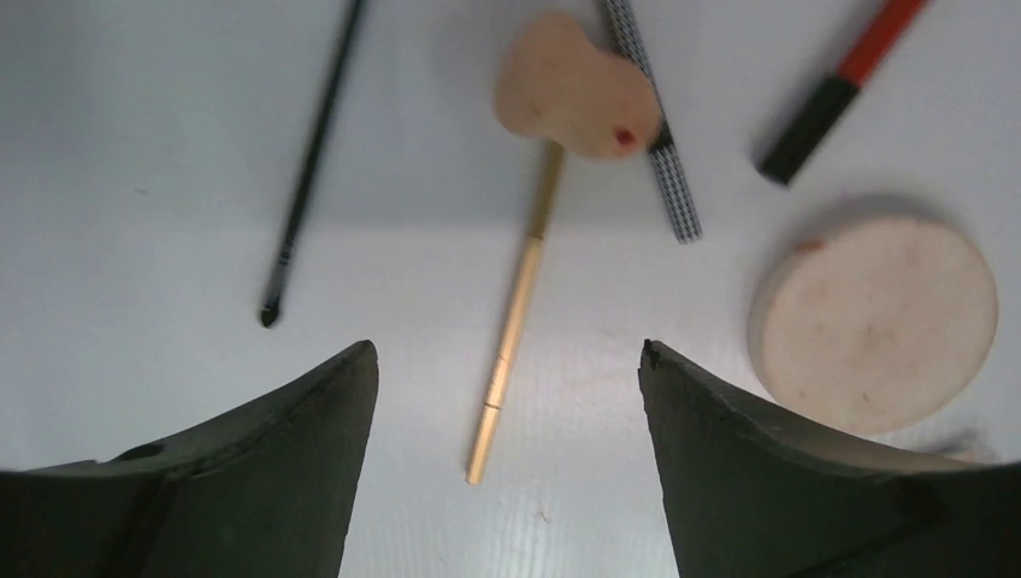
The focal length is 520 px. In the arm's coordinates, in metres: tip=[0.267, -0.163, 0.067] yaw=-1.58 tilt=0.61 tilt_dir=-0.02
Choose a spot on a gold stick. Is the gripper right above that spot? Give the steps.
Gold stick: pixel (515, 313)
Where the gripper would land: (508, 295)
Offset right in the image ≈ 0.003 m
Offset up in the image ≈ -0.007 m
Image right, in the arm's axes = (cos(yaw), sin(yaw)) = (cos(-1.58), sin(-1.58)) = (-0.009, -1.000)
Image up, in the arm's axes = (-sin(yaw), cos(yaw)) = (1.000, -0.009)
Move = offset right · image right + offset up · image up = 0.003 · (-0.009, -1.000) + (-0.007) · (1.000, -0.009) = (-0.007, -0.003) m
Goal = tip + move = (0.267, -0.163) + (-0.007, -0.003) = (0.260, -0.166) m
Distance to move = √((-0.007)² + (-0.003)²) = 0.008 m
Lined up (within 0.02 m)? 0.008 < 0.02, so yes
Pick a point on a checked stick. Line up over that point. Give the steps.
Checked stick: pixel (650, 131)
Where the gripper would land: (508, 295)
Offset right in the image ≈ 0.046 m
Offset up in the image ≈ 0.061 m
Image right, in the arm's axes = (cos(yaw), sin(yaw)) = (cos(-1.58), sin(-1.58)) = (-0.009, -1.000)
Image up, in the arm's axes = (-sin(yaw), cos(yaw)) = (1.000, -0.009)
Move = offset right · image right + offset up · image up = 0.046 · (-0.009, -1.000) + 0.061 · (1.000, -0.009) = (0.061, -0.047) m
Goal = tip + move = (0.267, -0.163) + (0.061, -0.047) = (0.328, -0.210) m
Distance to move = √(0.061² + (-0.047)²) = 0.077 m
Lined up already (within 0.02 m)? 0.077 ≥ 0.02, so no
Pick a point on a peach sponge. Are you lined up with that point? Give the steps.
Peach sponge: pixel (577, 88)
Where the gripper would land: (508, 295)
Offset right in the image ≈ 0.021 m
Offset up in the image ≈ 0.074 m
Image right, in the arm's axes = (cos(yaw), sin(yaw)) = (cos(-1.58), sin(-1.58)) = (-0.009, -1.000)
Image up, in the arm's axes = (-sin(yaw), cos(yaw)) = (1.000, -0.009)
Move = offset right · image right + offset up · image up = 0.021 · (-0.009, -1.000) + 0.074 · (1.000, -0.009) = (0.074, -0.022) m
Goal = tip + move = (0.267, -0.163) + (0.074, -0.022) = (0.341, -0.185) m
Distance to move = √(0.074² + (-0.022)²) = 0.077 m
Lined up (within 0.02 m)? 0.077 ≥ 0.02, so no
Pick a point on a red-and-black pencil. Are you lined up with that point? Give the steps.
Red-and-black pencil: pixel (843, 84)
Where the gripper would land: (508, 295)
Offset right in the image ≈ 0.114 m
Offset up in the image ≈ 0.077 m
Image right, in the arm's axes = (cos(yaw), sin(yaw)) = (cos(-1.58), sin(-1.58)) = (-0.009, -1.000)
Image up, in the arm's axes = (-sin(yaw), cos(yaw)) = (1.000, -0.009)
Move = offset right · image right + offset up · image up = 0.114 · (-0.009, -1.000) + 0.077 · (1.000, -0.009) = (0.076, -0.115) m
Goal = tip + move = (0.267, -0.163) + (0.076, -0.115) = (0.343, -0.278) m
Distance to move = √(0.076² + (-0.115)²) = 0.138 m
Lined up (within 0.02 m)? 0.138 ≥ 0.02, so no
